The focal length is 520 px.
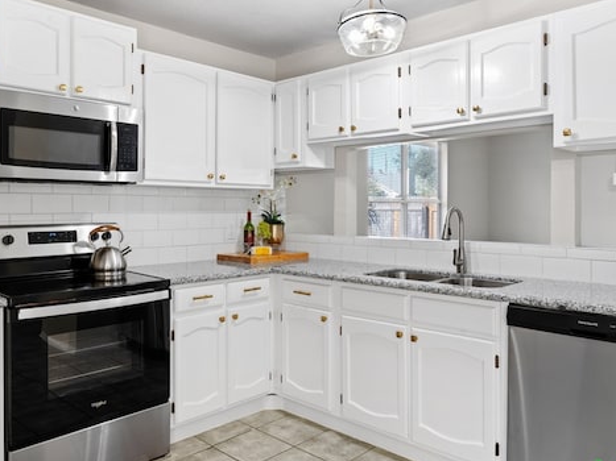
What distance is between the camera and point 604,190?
2682 mm

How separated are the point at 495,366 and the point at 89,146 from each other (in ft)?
7.41

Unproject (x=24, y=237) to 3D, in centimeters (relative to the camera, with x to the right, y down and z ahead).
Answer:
(-152, 4, 269)

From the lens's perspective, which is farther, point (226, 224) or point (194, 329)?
point (226, 224)

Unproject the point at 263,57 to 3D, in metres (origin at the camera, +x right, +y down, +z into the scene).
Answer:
(-0.36, -1.39, 4.08)

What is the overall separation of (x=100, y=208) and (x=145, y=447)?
1395 millimetres

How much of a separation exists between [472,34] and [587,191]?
39.7 inches

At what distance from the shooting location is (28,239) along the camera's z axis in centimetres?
271

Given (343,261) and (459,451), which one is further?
(343,261)

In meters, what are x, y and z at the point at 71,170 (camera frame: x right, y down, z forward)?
(-1.21, -0.31, 2.58)

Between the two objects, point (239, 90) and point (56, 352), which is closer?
point (56, 352)

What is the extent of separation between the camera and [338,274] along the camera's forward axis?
117 inches

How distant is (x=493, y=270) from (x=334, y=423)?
1284 mm

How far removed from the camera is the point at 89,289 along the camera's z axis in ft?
7.72

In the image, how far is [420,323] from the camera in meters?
2.61

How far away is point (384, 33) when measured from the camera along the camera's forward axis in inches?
89.0

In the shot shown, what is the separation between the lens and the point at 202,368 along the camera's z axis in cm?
293

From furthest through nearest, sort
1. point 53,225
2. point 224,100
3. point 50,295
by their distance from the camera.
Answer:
1. point 224,100
2. point 53,225
3. point 50,295

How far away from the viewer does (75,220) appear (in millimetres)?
2980

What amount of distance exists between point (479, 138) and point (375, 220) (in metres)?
0.93

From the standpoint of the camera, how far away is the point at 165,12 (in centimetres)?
313

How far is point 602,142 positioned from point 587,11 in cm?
60

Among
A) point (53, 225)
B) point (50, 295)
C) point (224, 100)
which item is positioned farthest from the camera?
point (224, 100)
